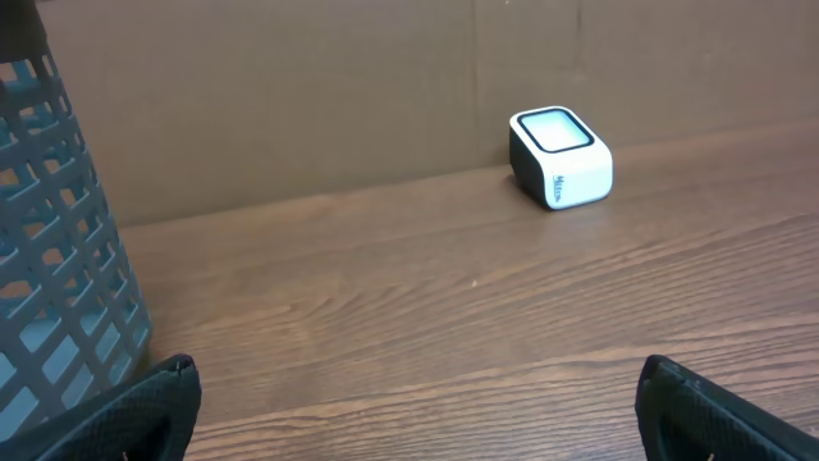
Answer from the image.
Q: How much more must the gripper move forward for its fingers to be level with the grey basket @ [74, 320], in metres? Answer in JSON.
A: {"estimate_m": 0.121}
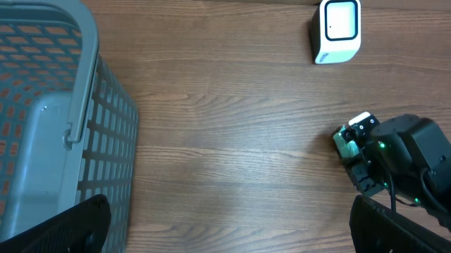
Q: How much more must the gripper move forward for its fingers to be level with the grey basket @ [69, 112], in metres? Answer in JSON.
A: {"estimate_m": 0.135}
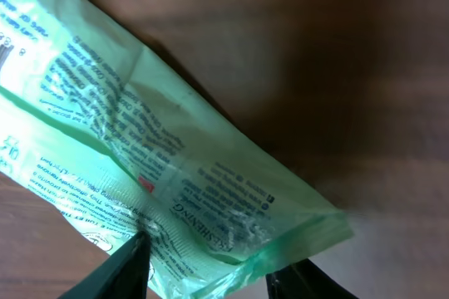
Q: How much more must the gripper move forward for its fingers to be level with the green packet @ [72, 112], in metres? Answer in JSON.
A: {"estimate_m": 0.012}
